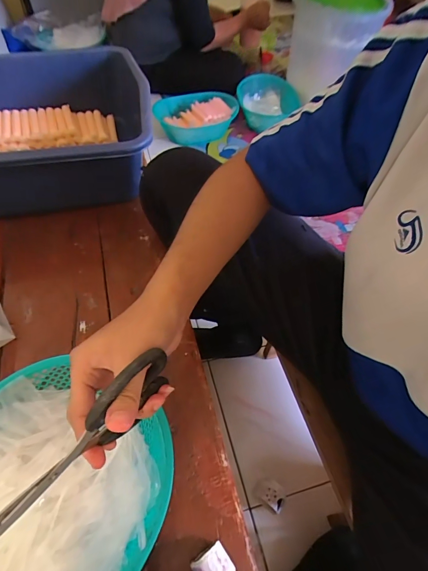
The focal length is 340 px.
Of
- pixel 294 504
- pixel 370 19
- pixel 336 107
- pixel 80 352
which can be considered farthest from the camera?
pixel 370 19

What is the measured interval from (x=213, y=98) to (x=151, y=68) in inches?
15.07

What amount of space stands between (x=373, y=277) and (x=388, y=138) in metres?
0.124

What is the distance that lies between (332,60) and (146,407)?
151.3 cm

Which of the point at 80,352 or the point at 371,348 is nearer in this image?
the point at 80,352

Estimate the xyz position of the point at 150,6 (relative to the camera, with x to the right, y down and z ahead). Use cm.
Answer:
(-25.6, -112.9, 137.1)

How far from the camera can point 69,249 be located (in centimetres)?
59.8

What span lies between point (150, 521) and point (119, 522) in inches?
1.10

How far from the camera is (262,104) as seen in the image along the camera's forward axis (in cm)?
147.6

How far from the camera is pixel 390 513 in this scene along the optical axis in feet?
1.365

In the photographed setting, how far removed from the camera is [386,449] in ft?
1.462

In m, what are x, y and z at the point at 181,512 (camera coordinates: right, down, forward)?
(-0.037, 0.260, 0.388)

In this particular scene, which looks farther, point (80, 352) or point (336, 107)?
point (336, 107)

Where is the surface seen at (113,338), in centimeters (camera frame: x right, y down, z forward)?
(-7.6, 4.0, 25.6)

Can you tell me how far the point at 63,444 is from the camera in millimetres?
368

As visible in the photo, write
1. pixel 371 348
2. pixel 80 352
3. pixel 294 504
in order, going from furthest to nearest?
pixel 294 504 > pixel 371 348 > pixel 80 352

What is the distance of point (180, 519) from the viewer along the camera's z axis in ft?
1.261

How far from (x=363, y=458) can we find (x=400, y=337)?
0.234m

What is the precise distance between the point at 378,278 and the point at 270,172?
0.524 ft

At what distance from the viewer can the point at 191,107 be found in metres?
1.323

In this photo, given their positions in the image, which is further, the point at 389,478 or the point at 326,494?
the point at 326,494

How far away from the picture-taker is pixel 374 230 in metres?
0.306

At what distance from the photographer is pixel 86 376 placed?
0.262 m
